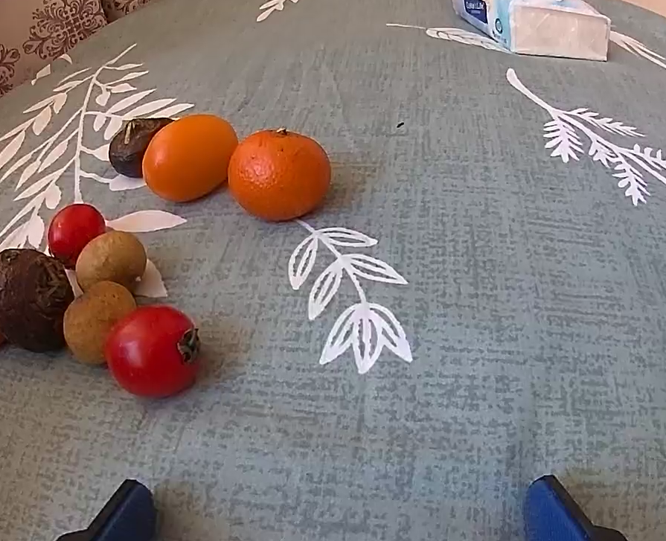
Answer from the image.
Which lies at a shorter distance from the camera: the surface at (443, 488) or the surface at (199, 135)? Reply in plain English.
The surface at (443, 488) is in front.
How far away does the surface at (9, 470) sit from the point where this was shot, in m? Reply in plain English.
About 0.112 m.
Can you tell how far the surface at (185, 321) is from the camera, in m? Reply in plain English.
Roughly 0.128 m from the viewpoint.
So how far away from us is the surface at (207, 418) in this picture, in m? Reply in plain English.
0.122 m from the camera.
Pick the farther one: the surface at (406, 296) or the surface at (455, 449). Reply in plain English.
The surface at (406, 296), by depth.
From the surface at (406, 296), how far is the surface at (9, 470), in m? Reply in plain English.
~0.146 m
